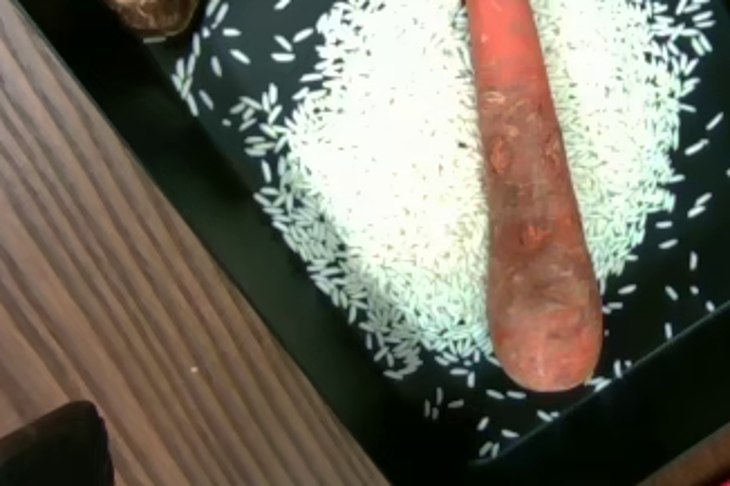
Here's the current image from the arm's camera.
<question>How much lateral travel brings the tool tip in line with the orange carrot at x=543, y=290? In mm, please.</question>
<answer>right 23</answer>
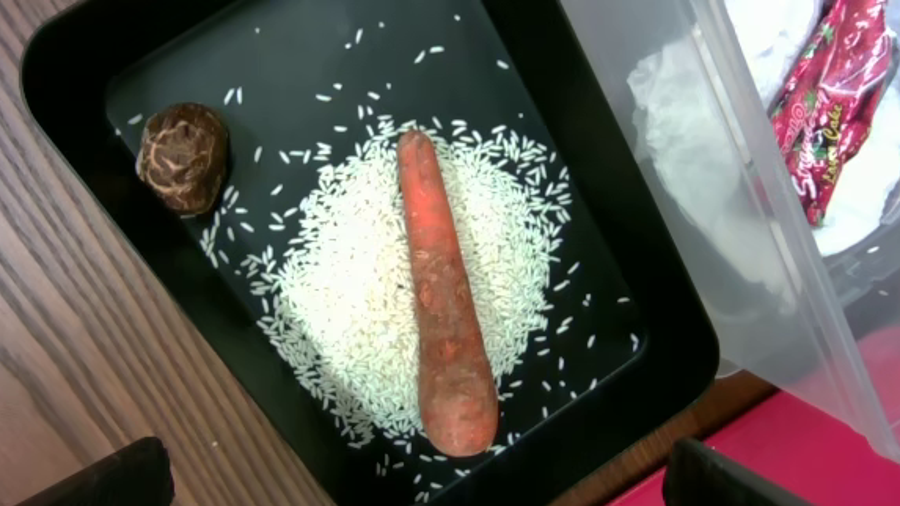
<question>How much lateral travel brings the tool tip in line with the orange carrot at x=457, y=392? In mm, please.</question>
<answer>right 16</answer>
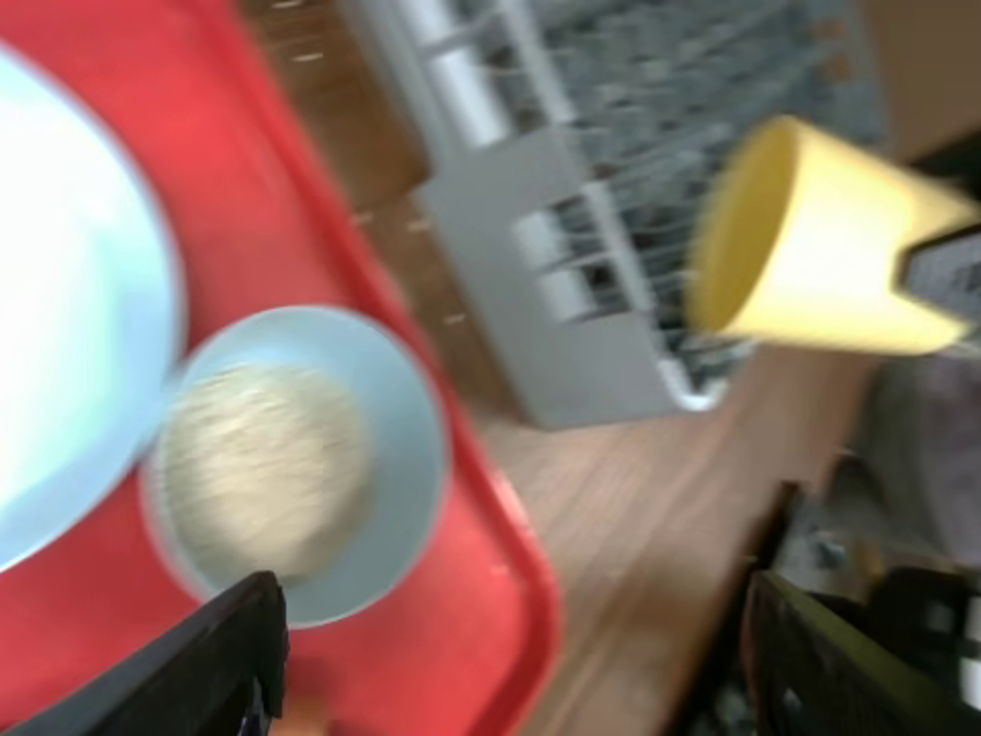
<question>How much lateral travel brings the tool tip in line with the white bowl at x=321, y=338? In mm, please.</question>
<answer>left 83</answer>
